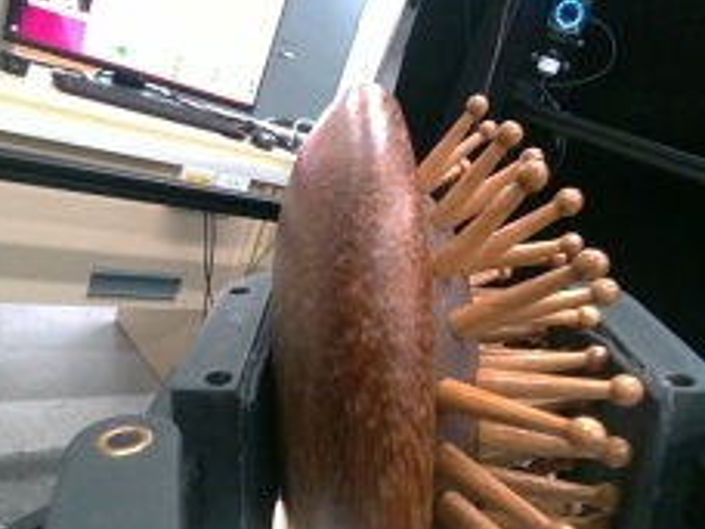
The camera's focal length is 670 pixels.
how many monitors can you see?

there's one monitor, at the top left.

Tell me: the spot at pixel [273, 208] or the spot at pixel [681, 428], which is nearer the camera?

spot at pixel [681, 428]

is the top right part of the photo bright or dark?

mostly dark

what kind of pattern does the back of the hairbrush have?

brown wood grain with paler speckles

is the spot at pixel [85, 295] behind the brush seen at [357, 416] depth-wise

yes

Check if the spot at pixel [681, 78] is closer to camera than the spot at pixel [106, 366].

yes

